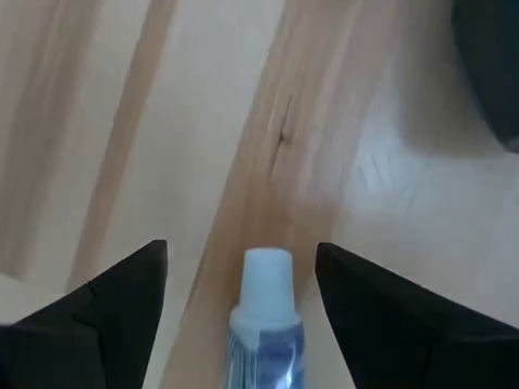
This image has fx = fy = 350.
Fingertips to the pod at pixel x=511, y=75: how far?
That's about 8.7 cm.
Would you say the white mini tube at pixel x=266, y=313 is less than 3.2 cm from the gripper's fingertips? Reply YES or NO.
YES
